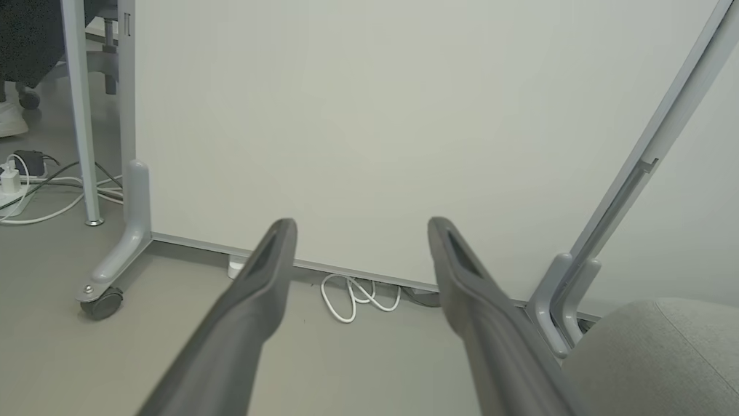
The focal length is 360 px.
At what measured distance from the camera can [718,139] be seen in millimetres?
696

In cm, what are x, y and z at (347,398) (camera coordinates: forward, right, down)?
(64.7, -3.9, 34.7)

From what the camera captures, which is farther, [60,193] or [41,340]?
[60,193]

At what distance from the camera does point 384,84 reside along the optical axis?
64.1 centimetres

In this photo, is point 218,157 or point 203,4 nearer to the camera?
point 203,4

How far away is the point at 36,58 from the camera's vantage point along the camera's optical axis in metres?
1.124

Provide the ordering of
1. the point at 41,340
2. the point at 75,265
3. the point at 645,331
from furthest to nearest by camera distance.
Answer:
1. the point at 75,265
2. the point at 41,340
3. the point at 645,331

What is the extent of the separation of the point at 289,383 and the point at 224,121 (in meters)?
0.500

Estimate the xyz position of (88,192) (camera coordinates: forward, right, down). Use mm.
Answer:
(843, -674, -38)

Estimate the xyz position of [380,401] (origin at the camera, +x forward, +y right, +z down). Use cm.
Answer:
(65.8, 2.0, 35.7)

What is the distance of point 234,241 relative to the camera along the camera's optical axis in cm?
80.1

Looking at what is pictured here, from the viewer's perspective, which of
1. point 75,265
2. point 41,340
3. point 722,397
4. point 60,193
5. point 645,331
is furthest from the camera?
point 60,193

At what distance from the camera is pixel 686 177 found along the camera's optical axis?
2.421 ft

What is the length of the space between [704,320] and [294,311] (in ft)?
2.389

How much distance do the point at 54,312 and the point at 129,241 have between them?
177mm

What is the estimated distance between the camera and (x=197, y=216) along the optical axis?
768mm

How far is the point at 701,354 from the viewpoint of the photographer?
1.493ft

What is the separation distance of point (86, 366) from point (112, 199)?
0.544m

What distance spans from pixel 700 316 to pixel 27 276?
3.929 ft

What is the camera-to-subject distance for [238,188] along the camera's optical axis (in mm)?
738

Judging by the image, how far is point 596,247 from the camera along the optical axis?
2.701 ft

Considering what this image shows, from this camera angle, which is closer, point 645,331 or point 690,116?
point 645,331

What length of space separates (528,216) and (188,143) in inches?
28.54
